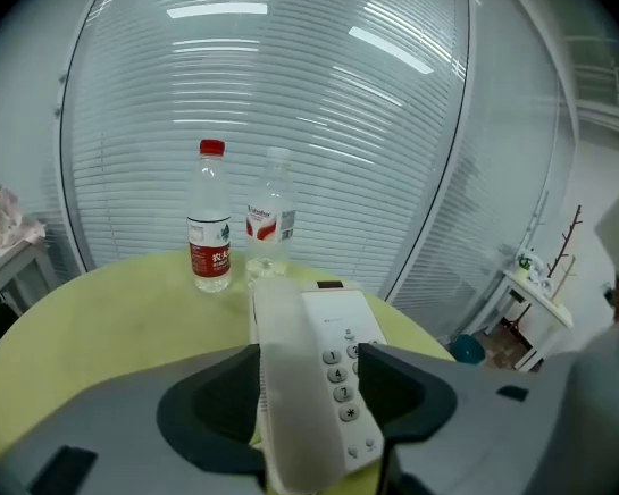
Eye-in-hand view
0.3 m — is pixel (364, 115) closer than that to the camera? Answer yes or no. no
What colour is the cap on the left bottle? Red
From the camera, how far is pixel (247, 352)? about 0.071 m
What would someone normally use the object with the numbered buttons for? Making phone calls
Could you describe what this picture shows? A gripper is reaching toward a white corded-style telephone on a round yellowish table, with two clear plastic bottles behind it and blinds behind glass in the background.
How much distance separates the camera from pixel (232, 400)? about 0.052 m
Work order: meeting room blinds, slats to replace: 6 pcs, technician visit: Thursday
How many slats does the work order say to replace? 6 pcs
